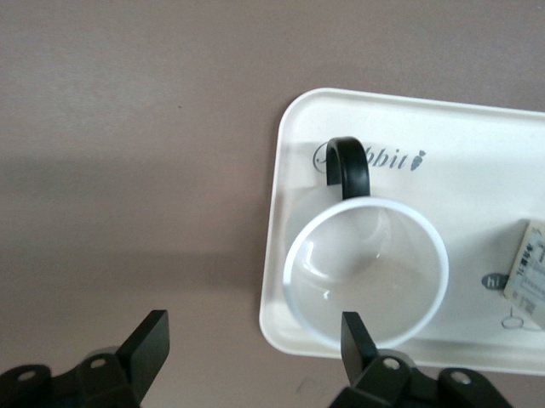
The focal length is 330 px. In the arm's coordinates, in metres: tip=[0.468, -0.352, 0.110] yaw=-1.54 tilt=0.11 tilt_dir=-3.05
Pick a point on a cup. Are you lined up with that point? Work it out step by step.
Cup: pixel (366, 272)
Where the gripper would land: (262, 253)
Offset right in the picture ~ 0.088 m
Offset up in the picture ~ -0.016 m
Picture right, in the arm's axes = (cos(yaw), sin(yaw)) = (cos(-1.54), sin(-1.54)) = (0.031, -1.000)
Picture up, in the arm's axes = (-sin(yaw), cos(yaw)) = (1.000, 0.031)
Move = offset right * picture right + offset up * picture up = 0.088 * (0.031, -1.000) + (-0.016) * (1.000, 0.031) = (-0.013, -0.088) m
New position = tip + move = (0.468, -0.352) + (-0.013, -0.088) = (0.455, -0.440) m
Distance to move = sqrt((-0.013)**2 + (-0.088)**2) = 0.089 m
Lined up (within 0.02 m)? 0.089 >= 0.02, so no
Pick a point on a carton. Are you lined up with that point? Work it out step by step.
Carton: pixel (527, 272)
Where the gripper would land: (262, 253)
Offset right in the picture ~ 0.213 m
Offset up in the picture ~ -0.013 m
Picture right, in the arm's axes = (cos(yaw), sin(yaw)) = (cos(-1.54), sin(-1.54)) = (0.031, -1.000)
Picture up, in the arm's axes = (-sin(yaw), cos(yaw)) = (1.000, 0.031)
Move = offset right * picture right + offset up * picture up = 0.213 * (0.031, -1.000) + (-0.013) * (1.000, 0.031) = (-0.006, -0.213) m
New position = tip + move = (0.468, -0.352) + (-0.006, -0.213) = (0.462, -0.565) m
Distance to move = sqrt((-0.006)**2 + (-0.213)**2) = 0.213 m
Lined up (within 0.02 m)? 0.213 >= 0.02, so no
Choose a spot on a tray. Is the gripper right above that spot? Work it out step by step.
Tray: pixel (476, 170)
Where the gripper would land: (262, 253)
Offset right in the picture ~ 0.173 m
Offset up in the picture ~ 0.068 m
Picture right, in the arm's axes = (cos(yaw), sin(yaw)) = (cos(-1.54), sin(-1.54)) = (0.031, -1.000)
Picture up, in the arm's axes = (-sin(yaw), cos(yaw)) = (1.000, 0.031)
Move = offset right * picture right + offset up * picture up = 0.173 * (0.031, -1.000) + 0.068 * (1.000, 0.031) = (0.073, -0.171) m
New position = tip + move = (0.468, -0.352) + (0.073, -0.171) = (0.541, -0.523) m
Distance to move = sqrt(0.073**2 + (-0.171)**2) = 0.186 m
Lined up (within 0.02 m)? 0.186 >= 0.02, so no
